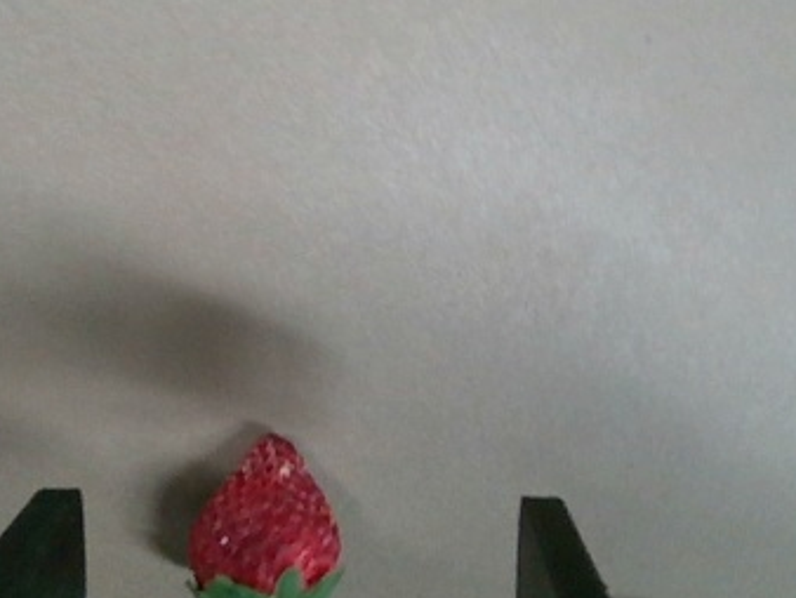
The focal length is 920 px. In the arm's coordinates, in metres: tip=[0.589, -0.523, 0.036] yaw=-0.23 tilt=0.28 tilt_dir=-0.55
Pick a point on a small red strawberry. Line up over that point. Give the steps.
Small red strawberry: at (264, 537)
Going straight down, the gripper lands at: (279, 508)
Gap right in the picture ≈ -0.003 m
Gap up in the picture ≈ -0.005 m
Picture right, in the arm's axes = (cos(yaw), sin(yaw)) = (cos(-0.23), sin(-0.23)) = (0.974, -0.228)
Picture up, in the arm's axes = (-sin(yaw), cos(yaw)) = (0.228, 0.974)
Move = gap right · picture right + gap up · picture up = -0.003 · (0.974, -0.228) + (-0.005) · (0.228, 0.974) = (-0.004, -0.004) m
Target = tip + move = (0.589, -0.523) + (-0.004, -0.004) = (0.585, -0.527) m
Length of the move = √((-0.004)² + (-0.004)²) = 0.006 m
Lined up already (within 0.02 m)? 0.006 < 0.02, so yes
